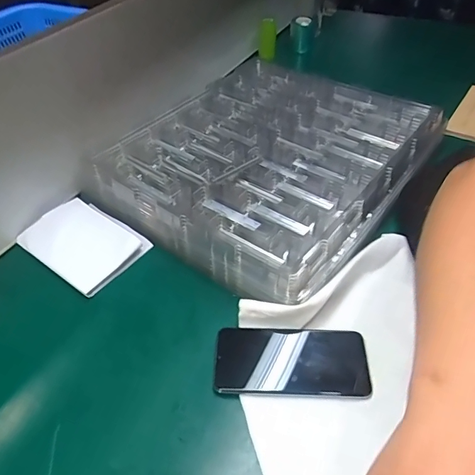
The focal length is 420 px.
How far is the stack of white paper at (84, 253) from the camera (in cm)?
56.0
